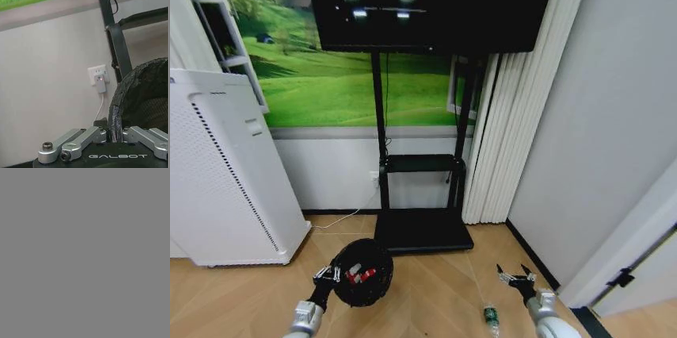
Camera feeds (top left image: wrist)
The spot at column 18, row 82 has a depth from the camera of 39.5 inches.
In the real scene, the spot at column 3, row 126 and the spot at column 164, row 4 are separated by 36.8 inches, point to point.
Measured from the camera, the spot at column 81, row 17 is 37.3 inches away.
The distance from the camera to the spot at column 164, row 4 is 36.4 inches.
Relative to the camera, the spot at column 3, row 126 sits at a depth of 40.8 inches.
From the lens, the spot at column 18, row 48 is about 38.6 inches away.
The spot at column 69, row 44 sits 38.1 inches from the camera.
